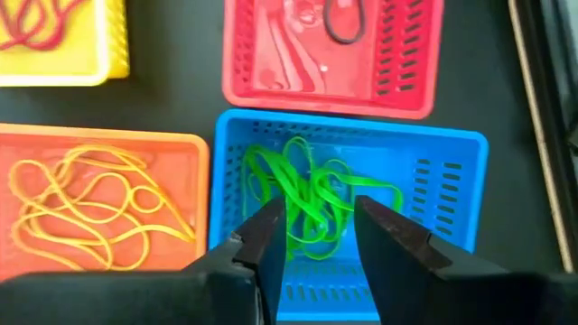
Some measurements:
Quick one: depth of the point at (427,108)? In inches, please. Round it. approx. 6 inches
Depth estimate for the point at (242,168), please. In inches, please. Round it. approx. 8 inches
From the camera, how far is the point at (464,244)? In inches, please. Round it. approx. 7 inches
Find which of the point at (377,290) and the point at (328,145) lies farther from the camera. the point at (328,145)
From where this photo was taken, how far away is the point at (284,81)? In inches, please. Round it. approx. 8 inches
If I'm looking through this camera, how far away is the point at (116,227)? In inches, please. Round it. approx. 8 inches
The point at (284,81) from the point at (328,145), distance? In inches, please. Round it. approx. 2 inches
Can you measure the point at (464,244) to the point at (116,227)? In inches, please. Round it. approx. 9 inches
